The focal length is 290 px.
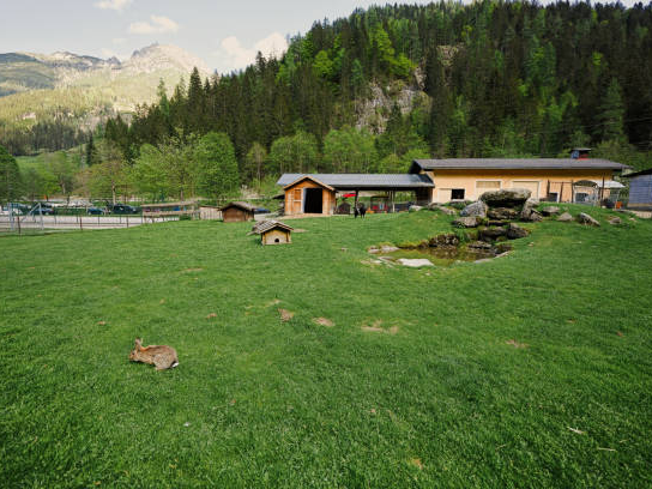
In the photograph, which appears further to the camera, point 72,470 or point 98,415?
point 98,415

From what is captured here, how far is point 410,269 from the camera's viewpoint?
13.2 meters

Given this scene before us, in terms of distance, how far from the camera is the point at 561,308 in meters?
8.79

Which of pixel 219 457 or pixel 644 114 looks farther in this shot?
pixel 644 114

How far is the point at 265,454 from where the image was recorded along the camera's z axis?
365cm

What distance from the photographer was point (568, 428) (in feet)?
14.0

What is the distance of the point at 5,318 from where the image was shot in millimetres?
6425

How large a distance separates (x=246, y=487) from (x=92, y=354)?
14.0 ft

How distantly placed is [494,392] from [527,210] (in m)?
22.2

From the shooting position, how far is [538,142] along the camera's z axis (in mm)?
72620

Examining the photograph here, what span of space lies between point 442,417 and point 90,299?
9.39 m

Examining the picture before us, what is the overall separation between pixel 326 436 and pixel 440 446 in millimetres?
1515

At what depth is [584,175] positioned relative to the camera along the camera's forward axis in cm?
3540

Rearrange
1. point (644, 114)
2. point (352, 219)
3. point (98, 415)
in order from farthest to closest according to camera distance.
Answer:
point (644, 114) > point (352, 219) > point (98, 415)

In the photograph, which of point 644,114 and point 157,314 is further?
point 644,114

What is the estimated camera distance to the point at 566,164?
3496 centimetres

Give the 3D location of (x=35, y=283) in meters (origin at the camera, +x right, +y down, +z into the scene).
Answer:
(-9.54, 1.27, 9.06)

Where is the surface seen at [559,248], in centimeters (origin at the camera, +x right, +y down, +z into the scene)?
(1244, 22, 1594)

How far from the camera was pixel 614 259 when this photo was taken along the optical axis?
13985 millimetres

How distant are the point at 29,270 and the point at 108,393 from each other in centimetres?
999

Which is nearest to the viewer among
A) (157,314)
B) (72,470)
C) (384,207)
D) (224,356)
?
(72,470)

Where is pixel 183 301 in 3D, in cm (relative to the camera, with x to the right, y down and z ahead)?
(-420, 167, 832)

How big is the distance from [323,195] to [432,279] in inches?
894
